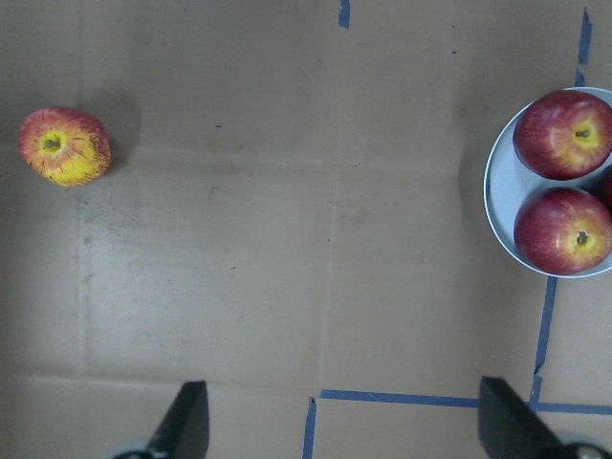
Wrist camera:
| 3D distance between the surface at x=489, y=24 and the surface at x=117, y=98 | 367 millimetres |
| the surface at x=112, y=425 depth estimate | 470 millimetres |
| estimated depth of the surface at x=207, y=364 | 463 millimetres |
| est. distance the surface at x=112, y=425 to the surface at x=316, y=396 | 221 millimetres |
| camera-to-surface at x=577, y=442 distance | 479 millimetres |
